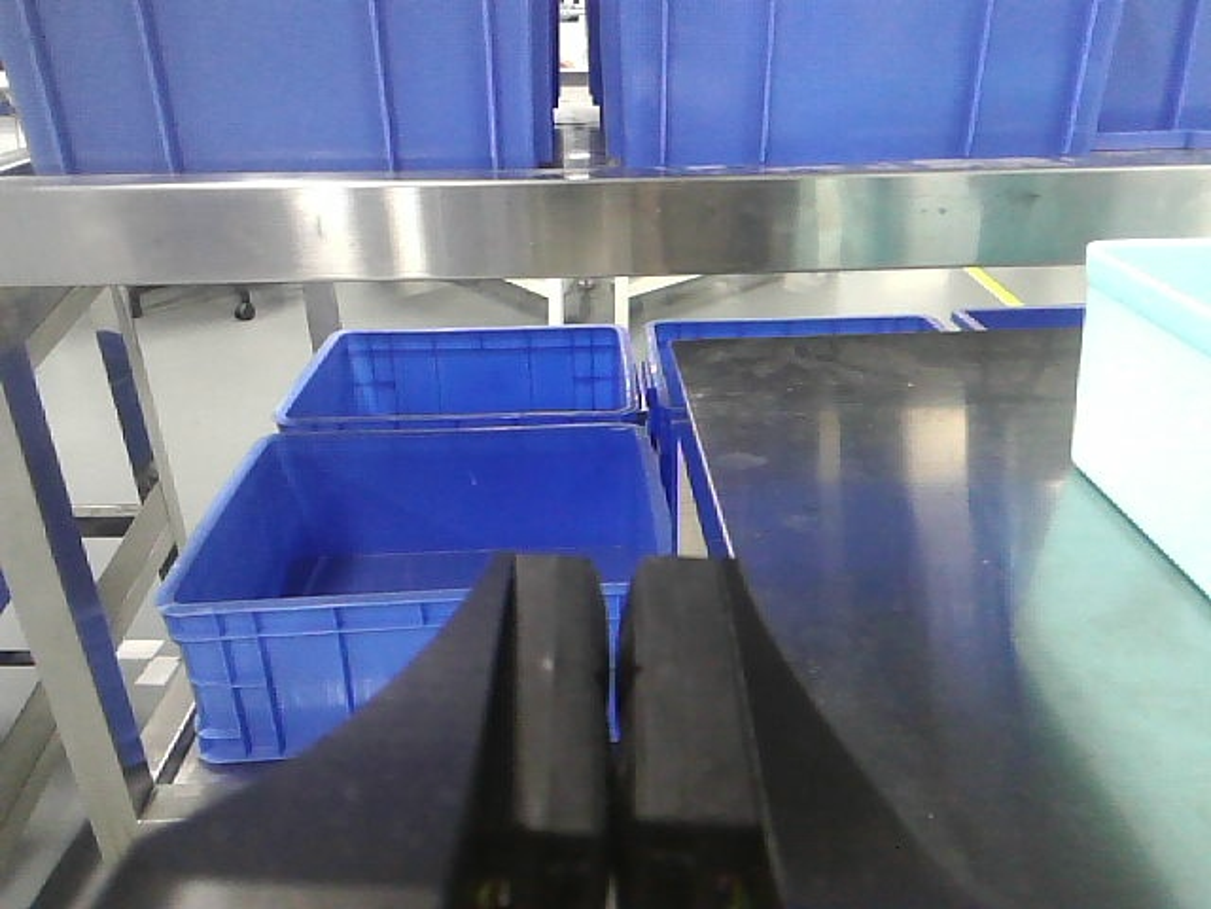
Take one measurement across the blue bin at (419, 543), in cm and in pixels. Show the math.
True size ≈ 51.9 cm
Edge pixels: (173, 636), (651, 457)
Apparent size = √((651 - 173)² + (636 - 457)²) = 510 px
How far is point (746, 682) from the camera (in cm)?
9.0
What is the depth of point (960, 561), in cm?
37.2
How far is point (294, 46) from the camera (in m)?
0.57
